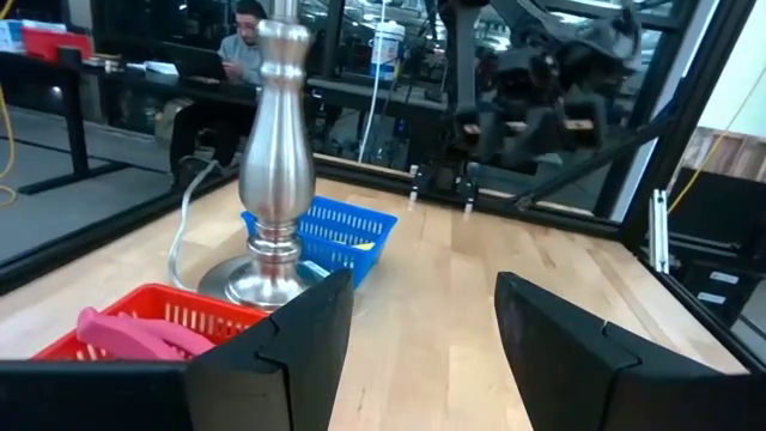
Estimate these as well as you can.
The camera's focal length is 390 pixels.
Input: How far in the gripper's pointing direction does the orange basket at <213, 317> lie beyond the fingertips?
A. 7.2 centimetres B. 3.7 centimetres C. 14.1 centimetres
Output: C
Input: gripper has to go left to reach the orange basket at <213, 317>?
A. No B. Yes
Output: B
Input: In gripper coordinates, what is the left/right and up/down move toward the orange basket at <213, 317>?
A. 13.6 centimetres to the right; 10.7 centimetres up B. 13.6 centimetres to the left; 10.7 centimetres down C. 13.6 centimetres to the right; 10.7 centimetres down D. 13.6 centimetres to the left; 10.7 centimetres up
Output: B
